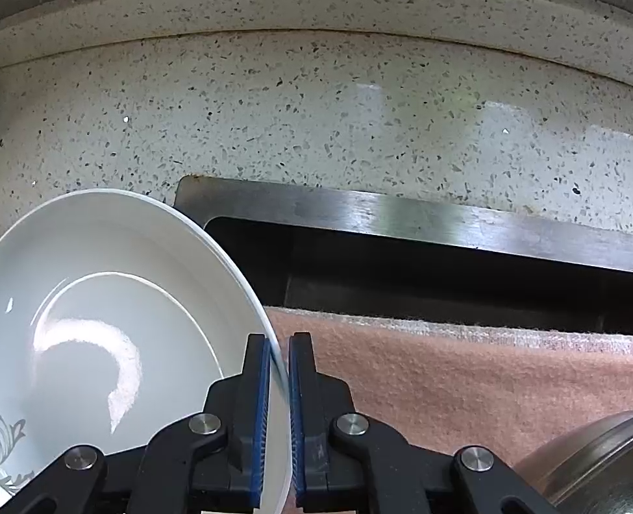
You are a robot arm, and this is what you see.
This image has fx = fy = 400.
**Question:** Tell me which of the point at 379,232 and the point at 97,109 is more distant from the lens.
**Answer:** the point at 97,109

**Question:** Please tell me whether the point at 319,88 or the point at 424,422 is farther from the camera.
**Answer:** the point at 319,88

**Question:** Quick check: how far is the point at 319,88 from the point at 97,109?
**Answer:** approx. 145 millimetres

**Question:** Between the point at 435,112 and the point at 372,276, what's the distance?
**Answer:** approx. 90 millimetres

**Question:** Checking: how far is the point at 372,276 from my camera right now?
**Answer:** approx. 191 millimetres

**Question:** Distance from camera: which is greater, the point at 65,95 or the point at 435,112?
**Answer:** the point at 65,95

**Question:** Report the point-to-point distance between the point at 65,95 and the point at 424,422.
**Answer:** approx. 294 millimetres

